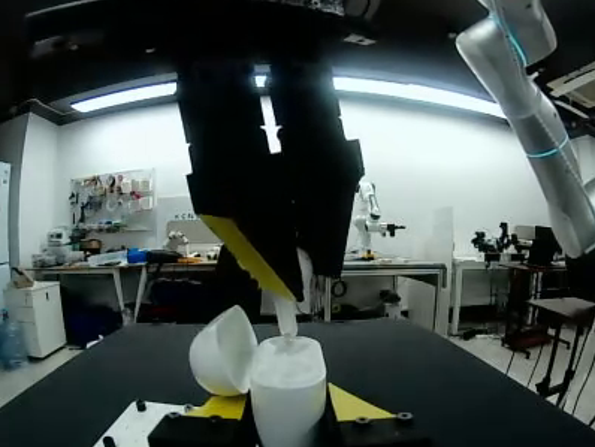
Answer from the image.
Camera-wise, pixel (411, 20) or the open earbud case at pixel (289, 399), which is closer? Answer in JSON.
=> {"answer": "open earbud case at pixel (289, 399)"}
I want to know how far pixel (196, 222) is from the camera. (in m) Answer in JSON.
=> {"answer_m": 3.11}
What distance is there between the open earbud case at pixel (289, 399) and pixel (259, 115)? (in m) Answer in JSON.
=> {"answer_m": 0.08}
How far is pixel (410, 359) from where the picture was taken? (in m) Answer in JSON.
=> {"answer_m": 0.45}
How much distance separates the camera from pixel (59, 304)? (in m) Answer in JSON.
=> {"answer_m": 2.19}
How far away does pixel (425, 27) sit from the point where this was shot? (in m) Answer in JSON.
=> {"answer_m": 2.70}
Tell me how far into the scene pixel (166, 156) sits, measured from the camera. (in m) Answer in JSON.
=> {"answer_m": 3.16}
